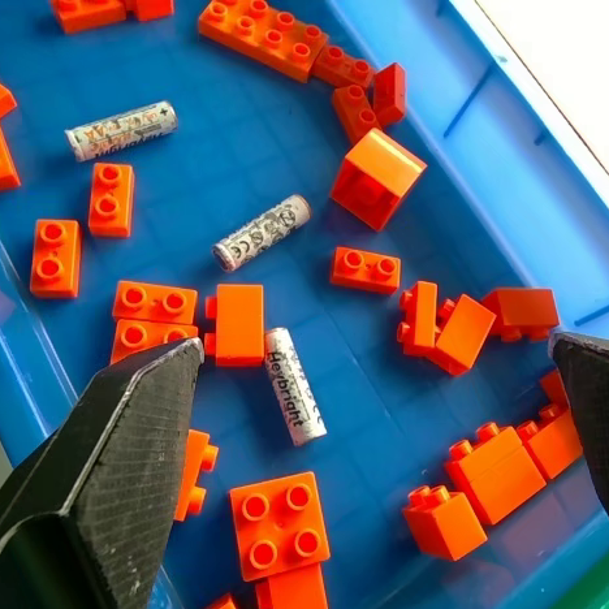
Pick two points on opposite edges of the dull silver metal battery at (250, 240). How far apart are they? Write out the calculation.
True span ~ 4.8 cm
Edge pixels: (219, 261), (308, 202)
Apparent span = sqrt((308 - 219)**2 + (261 - 202)**2) = 107 px
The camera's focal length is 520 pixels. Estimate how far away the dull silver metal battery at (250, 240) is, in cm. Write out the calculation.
Depth = focal length * true span / apparent span = 520 * 4.8 / 107 = 23.3 cm
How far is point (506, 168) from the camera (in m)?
0.237
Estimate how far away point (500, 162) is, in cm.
23.9
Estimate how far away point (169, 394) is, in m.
0.086
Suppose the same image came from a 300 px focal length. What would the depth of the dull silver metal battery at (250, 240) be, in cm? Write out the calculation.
Depth = focal length * true span / apparent span = 300 * 4.8 / 107 = 13.5 cm
